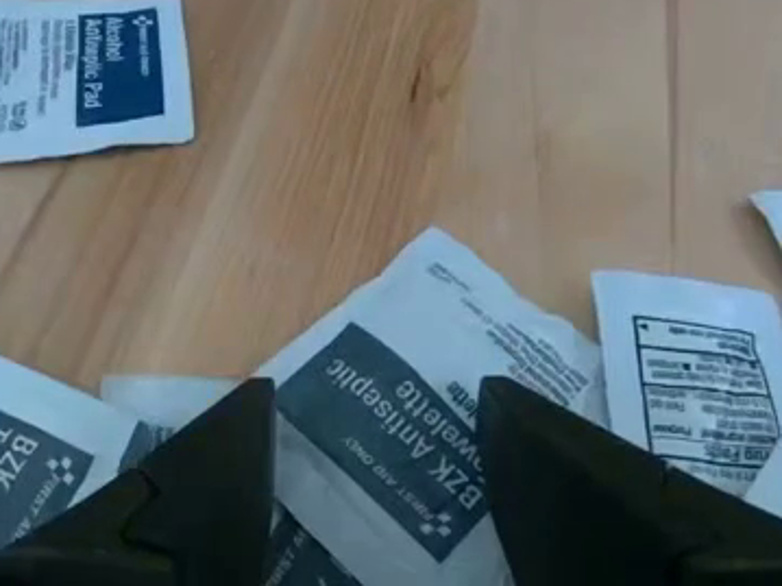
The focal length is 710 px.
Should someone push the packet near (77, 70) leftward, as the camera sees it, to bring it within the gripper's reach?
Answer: no
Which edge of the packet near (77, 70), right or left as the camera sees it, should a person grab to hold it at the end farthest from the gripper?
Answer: left
